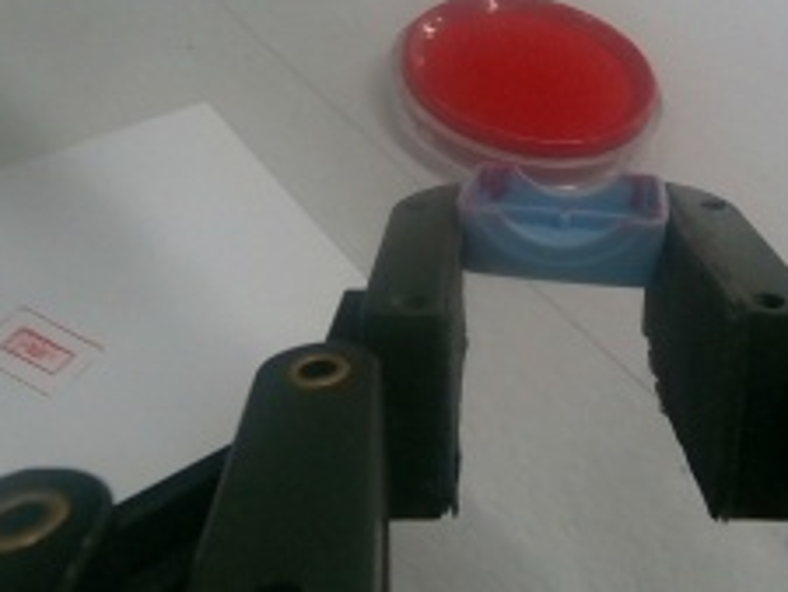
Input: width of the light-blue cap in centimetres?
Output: 1.0 cm
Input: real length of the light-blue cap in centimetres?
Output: 2.2 cm
